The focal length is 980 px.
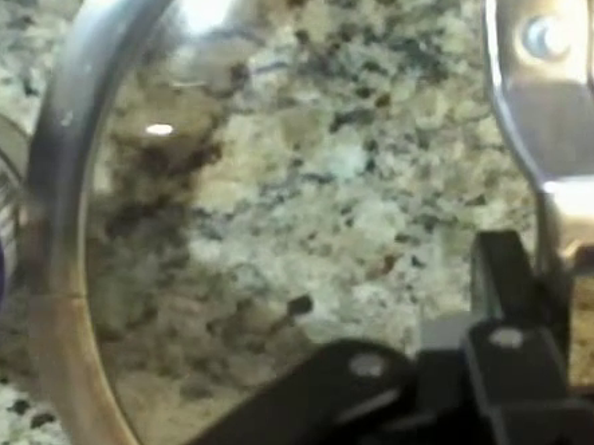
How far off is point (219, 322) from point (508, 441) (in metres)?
0.11

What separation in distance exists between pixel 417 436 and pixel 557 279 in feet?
0.14

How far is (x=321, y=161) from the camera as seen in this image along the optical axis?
0.647 ft

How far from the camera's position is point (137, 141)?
0.20 metres

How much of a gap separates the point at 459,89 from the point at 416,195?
0.076 ft

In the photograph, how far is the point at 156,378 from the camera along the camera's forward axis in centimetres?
20.9

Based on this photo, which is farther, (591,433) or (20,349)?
(20,349)

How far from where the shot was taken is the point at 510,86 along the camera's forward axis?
0.535 ft

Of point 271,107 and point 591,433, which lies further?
point 271,107

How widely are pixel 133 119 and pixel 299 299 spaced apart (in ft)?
0.16

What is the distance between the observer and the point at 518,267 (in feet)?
0.50

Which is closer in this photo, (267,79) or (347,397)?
(347,397)

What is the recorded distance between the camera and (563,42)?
161mm

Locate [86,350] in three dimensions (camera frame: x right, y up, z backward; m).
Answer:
(-0.038, -0.023, -0.185)

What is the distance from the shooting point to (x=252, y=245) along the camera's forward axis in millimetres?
201

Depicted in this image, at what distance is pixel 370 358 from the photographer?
0.404ft

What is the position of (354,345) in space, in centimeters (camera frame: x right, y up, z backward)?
(0.7, -1.6, -12.5)

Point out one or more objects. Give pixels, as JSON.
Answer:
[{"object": "clear glass lid", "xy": [369, 162]}]
